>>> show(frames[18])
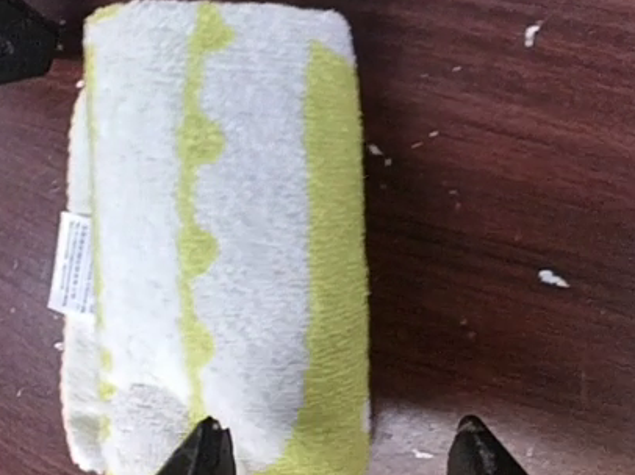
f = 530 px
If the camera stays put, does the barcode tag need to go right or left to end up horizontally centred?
Right.
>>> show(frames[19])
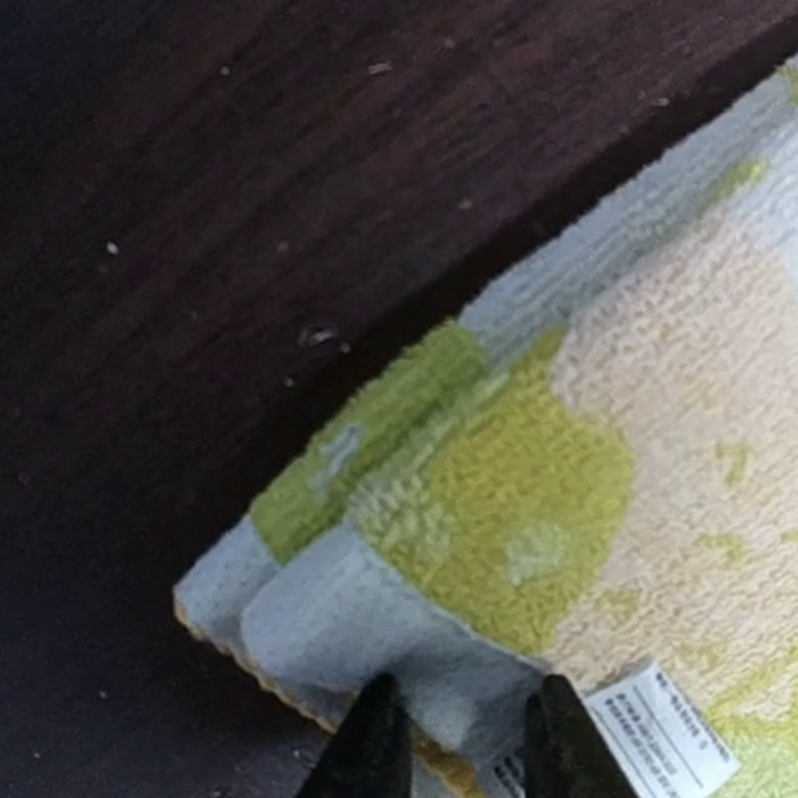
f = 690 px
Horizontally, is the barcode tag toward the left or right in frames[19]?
Right.
